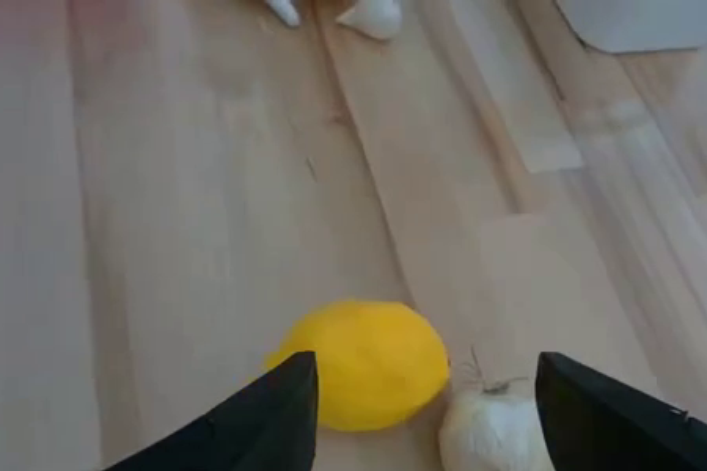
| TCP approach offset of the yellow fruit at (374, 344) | 7 cm. |
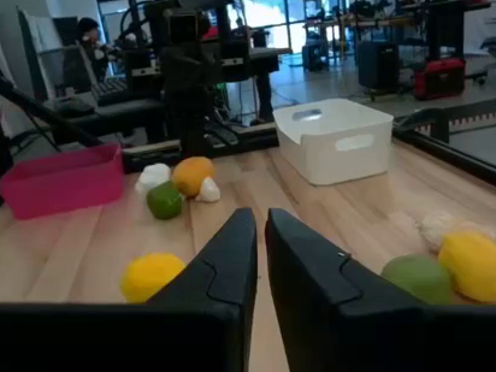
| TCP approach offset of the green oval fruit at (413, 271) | 16 cm. |
